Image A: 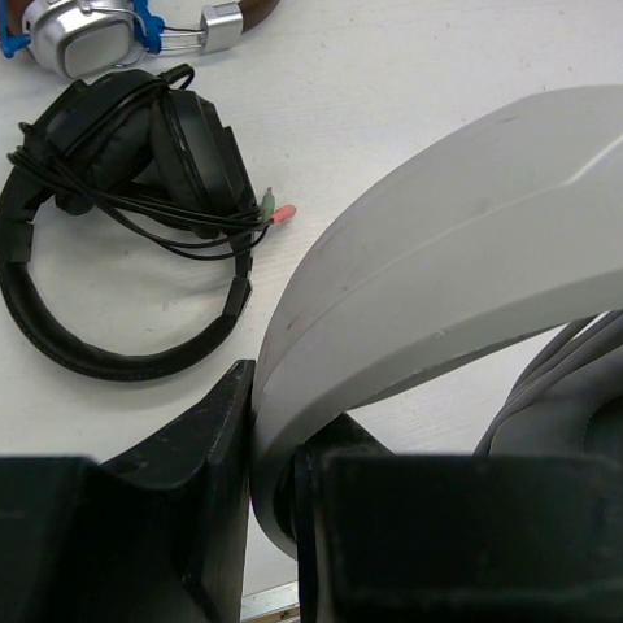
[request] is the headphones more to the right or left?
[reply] Left
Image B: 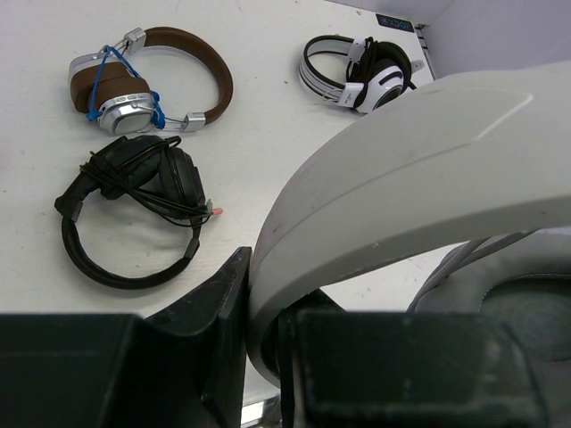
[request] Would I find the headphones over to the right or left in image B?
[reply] Left
